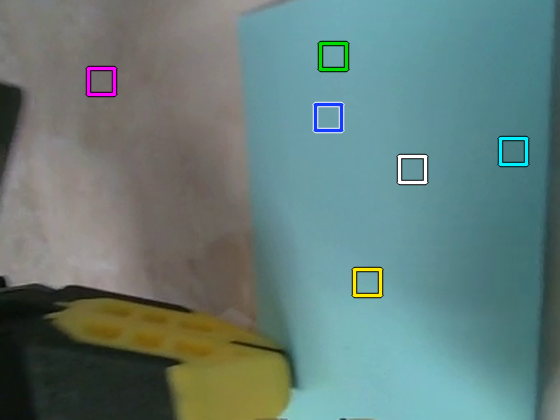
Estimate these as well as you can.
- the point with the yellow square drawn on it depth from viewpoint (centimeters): 13.5
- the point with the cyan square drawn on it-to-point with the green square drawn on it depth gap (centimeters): 3.2
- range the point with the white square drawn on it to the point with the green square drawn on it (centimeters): 3.4
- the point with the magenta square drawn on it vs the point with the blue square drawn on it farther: point with the magenta square drawn on it
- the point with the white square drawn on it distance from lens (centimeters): 11.9
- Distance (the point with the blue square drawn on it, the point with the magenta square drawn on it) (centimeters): 13.8
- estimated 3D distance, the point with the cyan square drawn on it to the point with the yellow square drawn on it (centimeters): 4.9
